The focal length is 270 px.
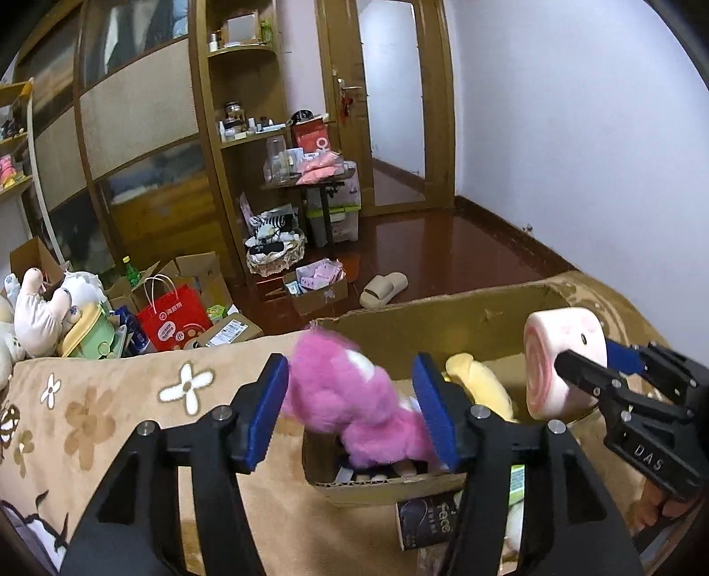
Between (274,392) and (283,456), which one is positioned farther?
(283,456)

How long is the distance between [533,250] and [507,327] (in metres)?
1.405

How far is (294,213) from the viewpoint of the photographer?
1399mm

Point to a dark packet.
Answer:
[426, 523]

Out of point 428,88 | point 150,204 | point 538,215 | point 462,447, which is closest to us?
point 462,447

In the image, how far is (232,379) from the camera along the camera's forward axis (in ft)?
1.039

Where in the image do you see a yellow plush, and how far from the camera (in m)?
[479, 381], 0.214 m

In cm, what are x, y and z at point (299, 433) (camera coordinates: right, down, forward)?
(-5.4, 15.1, 25.4)

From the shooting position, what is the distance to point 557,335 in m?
0.136

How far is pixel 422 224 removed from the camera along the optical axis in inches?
71.34

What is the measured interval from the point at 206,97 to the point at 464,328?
121.1 cm

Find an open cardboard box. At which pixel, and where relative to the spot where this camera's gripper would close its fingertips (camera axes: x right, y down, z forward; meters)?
[443, 313], offset (0.087, -0.013, 0.113)

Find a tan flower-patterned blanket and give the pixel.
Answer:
[111,399]

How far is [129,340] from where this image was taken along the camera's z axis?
0.630 m

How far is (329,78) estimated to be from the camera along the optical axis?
4.364 feet

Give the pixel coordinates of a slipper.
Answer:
[383,288]

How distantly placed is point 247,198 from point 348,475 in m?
1.379

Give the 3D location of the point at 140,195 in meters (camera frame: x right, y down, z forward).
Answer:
(-1.050, -0.469, 1.008)

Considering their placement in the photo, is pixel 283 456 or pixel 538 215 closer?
pixel 283 456

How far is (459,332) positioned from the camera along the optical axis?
0.852ft

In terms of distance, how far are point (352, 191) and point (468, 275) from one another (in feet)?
2.457

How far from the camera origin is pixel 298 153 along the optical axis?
1067 mm

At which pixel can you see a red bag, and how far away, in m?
(173, 319), 0.770 m
